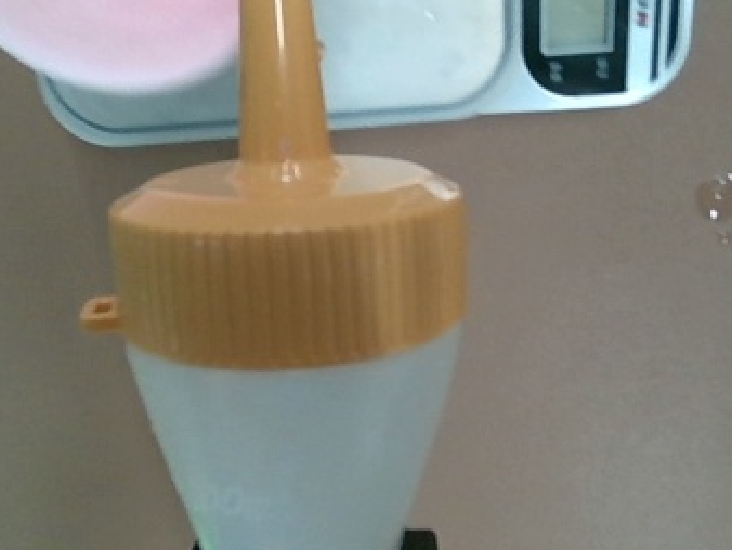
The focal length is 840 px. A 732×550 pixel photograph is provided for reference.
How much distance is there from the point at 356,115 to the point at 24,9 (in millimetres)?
111

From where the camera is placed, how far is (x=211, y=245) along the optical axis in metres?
0.100

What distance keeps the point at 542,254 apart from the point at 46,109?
0.188 m

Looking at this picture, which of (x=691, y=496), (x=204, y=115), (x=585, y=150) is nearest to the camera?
(x=204, y=115)

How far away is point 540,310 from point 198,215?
0.238m

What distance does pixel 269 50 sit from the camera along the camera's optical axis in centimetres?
11.1

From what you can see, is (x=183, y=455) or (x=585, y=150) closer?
(x=183, y=455)

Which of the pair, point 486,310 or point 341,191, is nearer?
point 341,191

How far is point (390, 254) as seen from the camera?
10.0cm

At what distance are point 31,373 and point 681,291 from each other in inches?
10.40

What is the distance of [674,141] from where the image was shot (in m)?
0.290

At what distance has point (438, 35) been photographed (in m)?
0.244

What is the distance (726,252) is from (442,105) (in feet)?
0.427

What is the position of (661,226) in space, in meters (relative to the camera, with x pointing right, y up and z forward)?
(0.108, 0.018, 0.304)

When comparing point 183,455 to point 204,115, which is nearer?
point 183,455

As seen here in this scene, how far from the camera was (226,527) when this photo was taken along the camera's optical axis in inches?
4.61

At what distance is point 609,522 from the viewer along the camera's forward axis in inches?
14.52

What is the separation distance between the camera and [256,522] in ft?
0.377

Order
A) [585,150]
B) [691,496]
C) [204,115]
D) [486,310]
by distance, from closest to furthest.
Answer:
[204,115]
[585,150]
[486,310]
[691,496]

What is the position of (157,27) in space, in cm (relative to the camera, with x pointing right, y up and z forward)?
(-4.5, 5.3, 18.0)

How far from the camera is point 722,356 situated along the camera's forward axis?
1.074 ft

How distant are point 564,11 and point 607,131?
0.175ft

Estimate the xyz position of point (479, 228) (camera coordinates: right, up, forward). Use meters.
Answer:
(0.042, 0.017, 0.309)
